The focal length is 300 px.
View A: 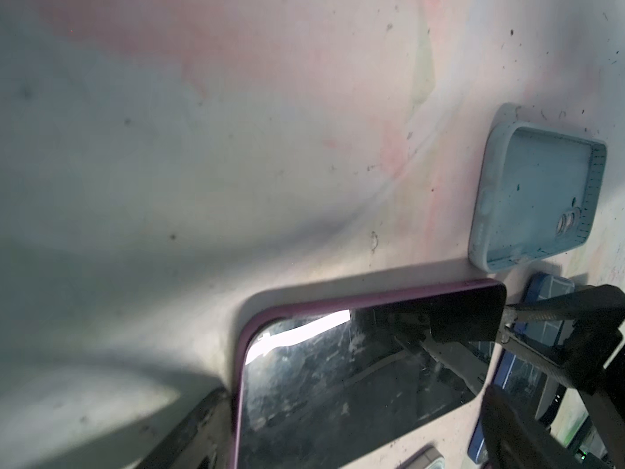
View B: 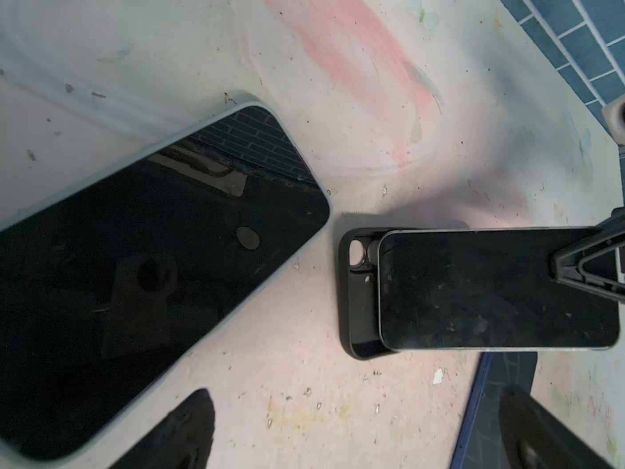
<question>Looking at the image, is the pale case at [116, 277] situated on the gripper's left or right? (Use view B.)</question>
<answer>Left for the pale case at [116, 277].</answer>
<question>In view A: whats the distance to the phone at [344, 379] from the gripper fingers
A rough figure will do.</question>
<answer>Distance is 1 inch.</answer>
